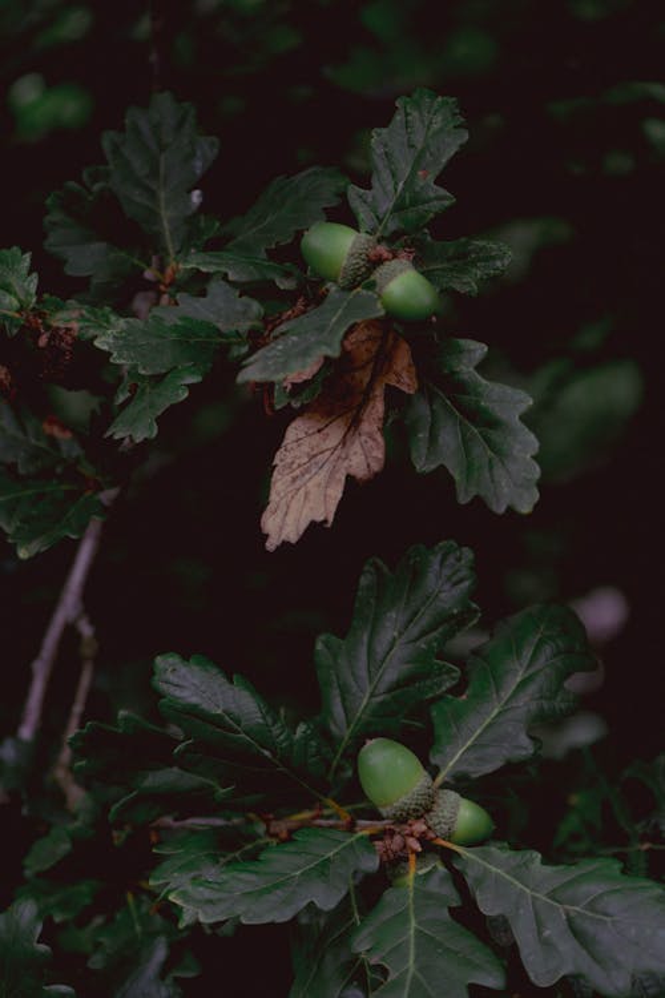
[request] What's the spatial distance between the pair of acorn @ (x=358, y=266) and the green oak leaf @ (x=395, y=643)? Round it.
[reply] It's about 0.12m.
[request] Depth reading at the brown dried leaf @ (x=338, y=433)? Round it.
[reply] Around 0.44m.
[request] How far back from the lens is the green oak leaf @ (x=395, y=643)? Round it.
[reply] Roughly 0.48m from the viewpoint.
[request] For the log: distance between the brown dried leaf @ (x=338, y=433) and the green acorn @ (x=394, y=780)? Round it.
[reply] It's about 0.10m.
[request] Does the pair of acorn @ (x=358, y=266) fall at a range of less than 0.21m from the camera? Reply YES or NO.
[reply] NO.
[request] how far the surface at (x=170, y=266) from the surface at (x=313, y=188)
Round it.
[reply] About 0.06m apart.
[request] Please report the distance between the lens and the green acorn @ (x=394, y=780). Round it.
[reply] 0.45m from the camera.
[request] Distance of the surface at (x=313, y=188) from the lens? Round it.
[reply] Looks like 0.50m.
